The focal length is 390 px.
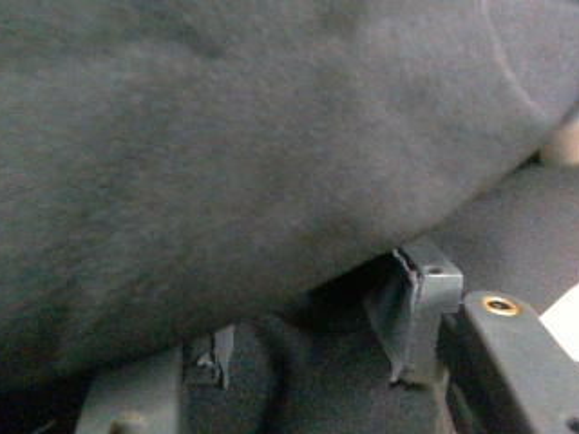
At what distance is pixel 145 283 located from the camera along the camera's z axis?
0.185ft

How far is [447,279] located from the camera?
3.06 inches

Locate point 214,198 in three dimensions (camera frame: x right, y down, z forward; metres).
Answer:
(-0.011, -0.003, 0.059)

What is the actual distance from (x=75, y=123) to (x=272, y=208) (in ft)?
0.10

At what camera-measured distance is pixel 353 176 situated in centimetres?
6.9

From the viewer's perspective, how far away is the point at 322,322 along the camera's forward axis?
9.8 centimetres

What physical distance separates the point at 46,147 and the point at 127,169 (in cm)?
1.0

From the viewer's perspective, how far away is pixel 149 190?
2.18 inches

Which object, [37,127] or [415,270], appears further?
[415,270]

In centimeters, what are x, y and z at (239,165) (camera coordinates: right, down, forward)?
(-0.8, -0.8, 6.0)

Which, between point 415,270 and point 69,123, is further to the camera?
point 415,270

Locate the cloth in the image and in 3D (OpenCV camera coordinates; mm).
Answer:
[196, 163], at (-14, -8, 57)

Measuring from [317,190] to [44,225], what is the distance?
0.04m

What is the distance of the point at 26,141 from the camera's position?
1.88 inches

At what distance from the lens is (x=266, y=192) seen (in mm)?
62

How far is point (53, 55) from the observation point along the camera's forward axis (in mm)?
49
